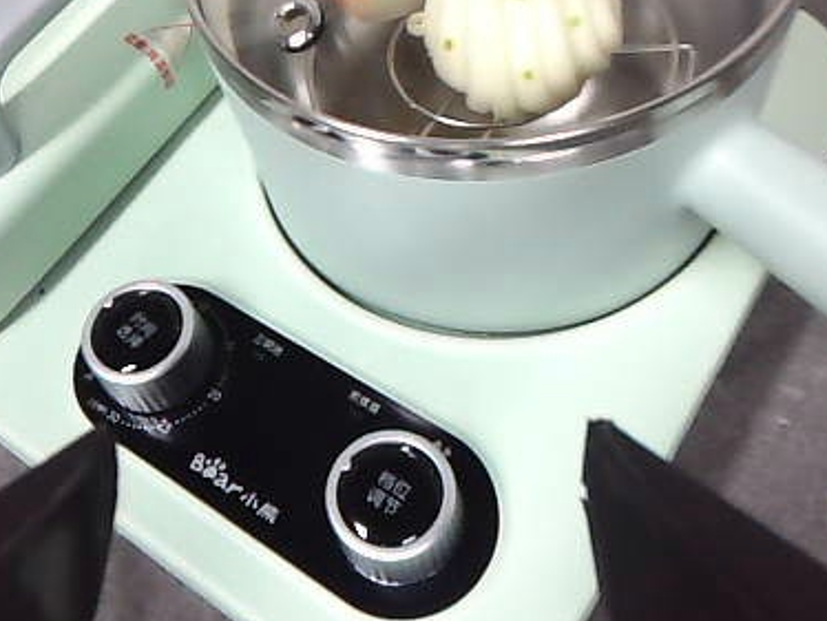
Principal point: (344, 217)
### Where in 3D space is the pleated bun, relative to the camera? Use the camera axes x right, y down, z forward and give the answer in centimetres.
(4.7, -5.2, 26.1)

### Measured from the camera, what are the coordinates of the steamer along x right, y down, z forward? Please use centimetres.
(3.7, -0.2, 22.8)

